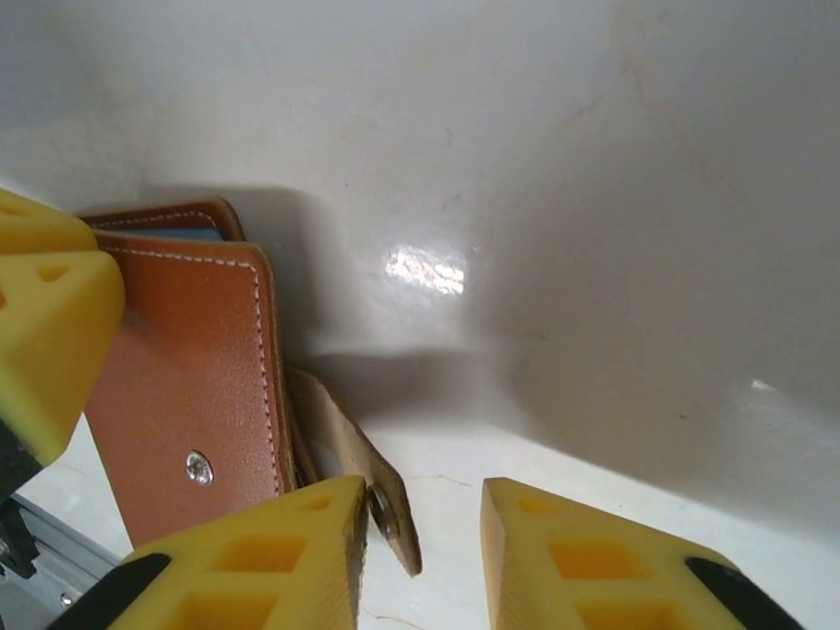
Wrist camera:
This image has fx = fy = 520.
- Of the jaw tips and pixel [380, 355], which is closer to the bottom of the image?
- the jaw tips
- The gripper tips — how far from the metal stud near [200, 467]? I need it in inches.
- 2.5 in
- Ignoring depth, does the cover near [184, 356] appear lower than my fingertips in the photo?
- no
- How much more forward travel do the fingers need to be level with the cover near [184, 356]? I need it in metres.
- 0.026 m
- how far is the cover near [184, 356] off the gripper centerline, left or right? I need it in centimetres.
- 5.2 cm left
